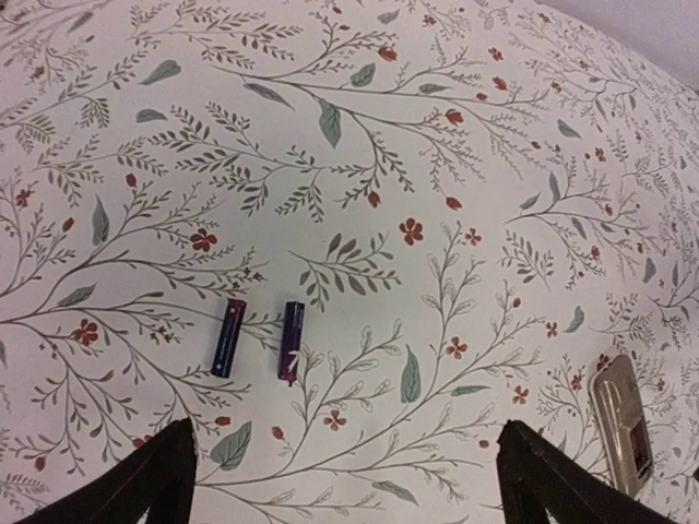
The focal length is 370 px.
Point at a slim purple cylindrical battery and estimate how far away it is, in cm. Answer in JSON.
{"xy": [289, 348], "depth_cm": 19.3}
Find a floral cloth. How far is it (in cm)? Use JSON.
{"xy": [462, 177], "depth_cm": 25.3}
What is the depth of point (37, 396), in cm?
16.0
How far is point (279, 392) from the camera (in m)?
0.195
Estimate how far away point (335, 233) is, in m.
0.223
